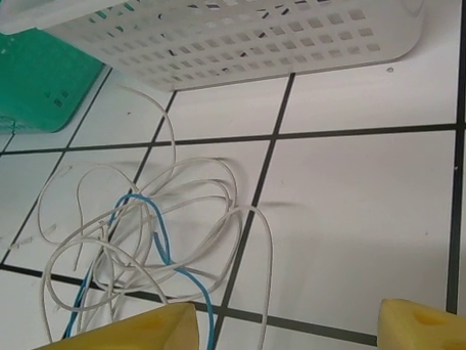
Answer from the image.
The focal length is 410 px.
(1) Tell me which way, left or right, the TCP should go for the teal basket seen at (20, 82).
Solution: left
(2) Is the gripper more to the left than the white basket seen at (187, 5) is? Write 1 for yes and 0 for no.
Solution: 0
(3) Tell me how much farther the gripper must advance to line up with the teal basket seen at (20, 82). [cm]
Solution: 23.4 cm
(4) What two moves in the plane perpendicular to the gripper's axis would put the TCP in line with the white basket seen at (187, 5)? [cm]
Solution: 4.6 cm to the left / 5.8 cm up
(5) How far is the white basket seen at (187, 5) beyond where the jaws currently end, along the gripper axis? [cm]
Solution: 13.9 cm
